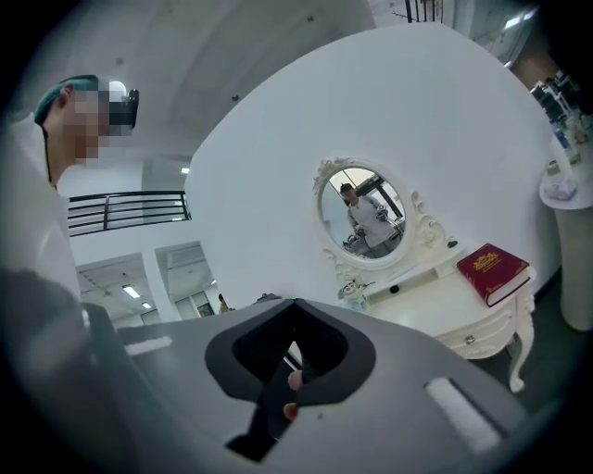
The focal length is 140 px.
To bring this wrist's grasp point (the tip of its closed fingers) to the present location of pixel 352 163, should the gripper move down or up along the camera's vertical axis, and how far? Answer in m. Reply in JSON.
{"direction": "up", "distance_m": 0.449}

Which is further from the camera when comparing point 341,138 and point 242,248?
point 242,248

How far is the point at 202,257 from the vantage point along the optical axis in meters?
3.13

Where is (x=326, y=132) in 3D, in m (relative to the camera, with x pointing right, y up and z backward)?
(0.189, 0.643, -0.806)

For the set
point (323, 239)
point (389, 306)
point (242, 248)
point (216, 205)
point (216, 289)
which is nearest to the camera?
point (389, 306)

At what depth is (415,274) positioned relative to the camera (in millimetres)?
574

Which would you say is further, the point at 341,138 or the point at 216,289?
the point at 216,289

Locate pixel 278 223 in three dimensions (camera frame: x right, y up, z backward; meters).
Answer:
(-0.154, 0.054, -1.104)

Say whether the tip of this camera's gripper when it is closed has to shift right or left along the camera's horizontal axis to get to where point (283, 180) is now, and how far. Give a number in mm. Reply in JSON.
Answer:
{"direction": "left", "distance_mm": 106}

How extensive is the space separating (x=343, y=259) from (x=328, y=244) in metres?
0.14

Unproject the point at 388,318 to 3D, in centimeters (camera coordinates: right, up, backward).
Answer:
(39.2, -38.3, -48.3)

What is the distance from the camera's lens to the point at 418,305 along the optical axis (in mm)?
427

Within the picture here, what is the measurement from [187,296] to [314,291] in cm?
804.6

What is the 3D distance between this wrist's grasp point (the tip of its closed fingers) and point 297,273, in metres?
1.00

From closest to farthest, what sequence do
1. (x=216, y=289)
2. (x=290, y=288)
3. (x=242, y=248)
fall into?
1. (x=290, y=288)
2. (x=242, y=248)
3. (x=216, y=289)

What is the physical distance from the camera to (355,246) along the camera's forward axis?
82.9 cm

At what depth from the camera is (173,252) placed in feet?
6.74

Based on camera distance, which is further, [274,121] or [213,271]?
[213,271]

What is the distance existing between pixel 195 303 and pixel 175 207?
6.13m

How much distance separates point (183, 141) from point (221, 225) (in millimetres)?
4174

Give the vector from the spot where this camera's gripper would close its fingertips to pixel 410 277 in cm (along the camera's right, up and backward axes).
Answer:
(58.8, -19.1, -48.6)

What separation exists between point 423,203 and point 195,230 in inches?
119.17

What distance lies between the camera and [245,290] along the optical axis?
5.027 ft

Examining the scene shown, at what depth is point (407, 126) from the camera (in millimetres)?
549

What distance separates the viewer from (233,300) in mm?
1781

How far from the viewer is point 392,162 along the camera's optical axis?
0.64 meters

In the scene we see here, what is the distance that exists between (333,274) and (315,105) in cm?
121.6
